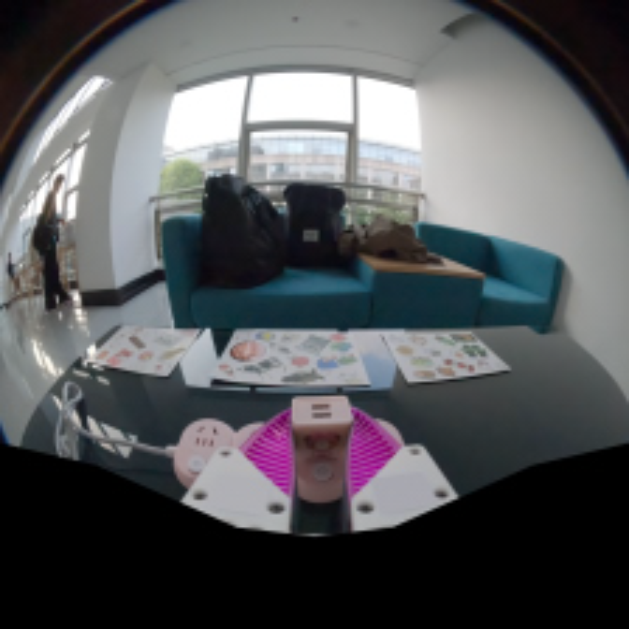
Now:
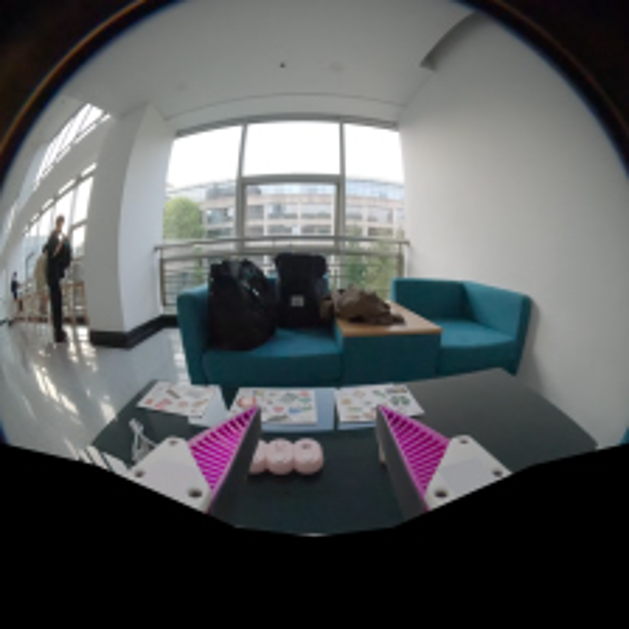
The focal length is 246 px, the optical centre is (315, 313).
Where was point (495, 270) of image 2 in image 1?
[524, 228]
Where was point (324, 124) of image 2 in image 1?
[336, 76]
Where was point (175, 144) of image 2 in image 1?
[176, 97]
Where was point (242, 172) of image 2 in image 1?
[247, 119]
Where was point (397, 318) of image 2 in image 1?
[433, 258]
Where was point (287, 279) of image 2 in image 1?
[299, 211]
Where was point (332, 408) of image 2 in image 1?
[389, 360]
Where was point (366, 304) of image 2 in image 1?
[400, 235]
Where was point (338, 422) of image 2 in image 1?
[404, 382]
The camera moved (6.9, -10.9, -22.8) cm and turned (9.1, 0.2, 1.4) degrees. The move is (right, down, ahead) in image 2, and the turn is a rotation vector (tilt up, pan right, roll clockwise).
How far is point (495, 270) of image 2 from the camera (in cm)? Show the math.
Same point in image 1: (524, 228)
Lens distortion: too large to triangulate
Depth by eye ≈ 137.6 cm
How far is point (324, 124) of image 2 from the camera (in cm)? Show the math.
Same point in image 1: (336, 76)
Lens distortion: too large to triangulate
Depth by eye ≈ 270.7 cm
